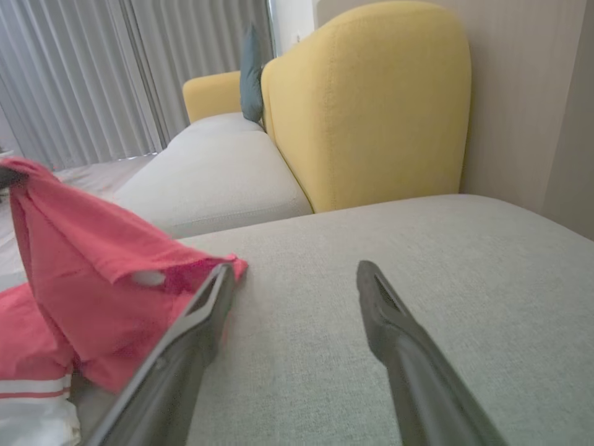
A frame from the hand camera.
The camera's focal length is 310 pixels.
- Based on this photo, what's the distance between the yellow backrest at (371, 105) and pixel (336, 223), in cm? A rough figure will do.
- Roughly 25 cm.
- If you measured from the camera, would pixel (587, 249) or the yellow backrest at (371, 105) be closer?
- Pixel (587, 249).
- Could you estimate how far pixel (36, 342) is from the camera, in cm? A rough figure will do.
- Roughly 21 cm.
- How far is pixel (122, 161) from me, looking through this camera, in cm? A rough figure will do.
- Roughly 340 cm.
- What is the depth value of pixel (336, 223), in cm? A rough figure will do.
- Roughly 46 cm.
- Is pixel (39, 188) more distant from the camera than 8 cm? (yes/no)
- Yes.
